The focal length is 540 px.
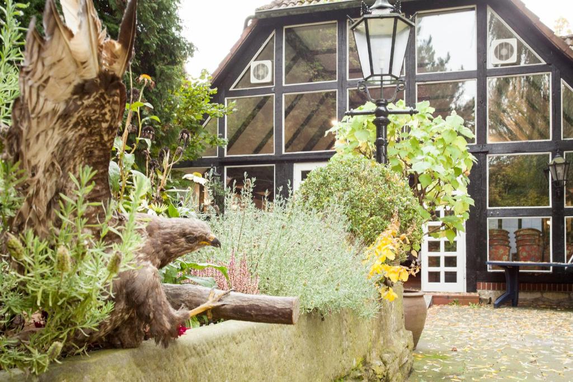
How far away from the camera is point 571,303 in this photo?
10164 millimetres

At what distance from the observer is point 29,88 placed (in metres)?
1.09

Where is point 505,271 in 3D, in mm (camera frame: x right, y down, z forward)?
(4053, 1491, 10039)

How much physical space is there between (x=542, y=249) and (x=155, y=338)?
34.3 ft

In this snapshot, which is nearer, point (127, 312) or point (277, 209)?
point (127, 312)

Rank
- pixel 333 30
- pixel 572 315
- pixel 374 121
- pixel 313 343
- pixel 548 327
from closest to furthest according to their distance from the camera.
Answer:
pixel 313 343 → pixel 374 121 → pixel 548 327 → pixel 572 315 → pixel 333 30

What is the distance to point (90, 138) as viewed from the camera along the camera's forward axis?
1186 millimetres

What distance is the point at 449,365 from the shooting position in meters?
4.85

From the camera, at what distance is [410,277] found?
13406mm

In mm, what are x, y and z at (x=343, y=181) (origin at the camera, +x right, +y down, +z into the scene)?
(472, -78, 4465)

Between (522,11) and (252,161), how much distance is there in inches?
243

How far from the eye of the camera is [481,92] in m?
10.8

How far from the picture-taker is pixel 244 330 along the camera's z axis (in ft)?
6.83

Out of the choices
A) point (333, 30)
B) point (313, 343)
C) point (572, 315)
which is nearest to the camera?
point (313, 343)

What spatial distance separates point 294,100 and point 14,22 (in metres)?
10.8

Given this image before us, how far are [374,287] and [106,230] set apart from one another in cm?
272

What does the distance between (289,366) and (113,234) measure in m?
1.37

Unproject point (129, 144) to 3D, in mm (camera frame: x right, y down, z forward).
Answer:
(-2502, -749, 8648)

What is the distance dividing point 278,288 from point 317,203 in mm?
1836

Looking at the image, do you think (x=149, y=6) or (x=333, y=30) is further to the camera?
(x=333, y=30)

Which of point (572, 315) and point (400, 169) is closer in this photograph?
point (400, 169)

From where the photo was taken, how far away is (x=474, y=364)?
4.89 meters

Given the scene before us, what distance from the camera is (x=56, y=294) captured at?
1117 millimetres
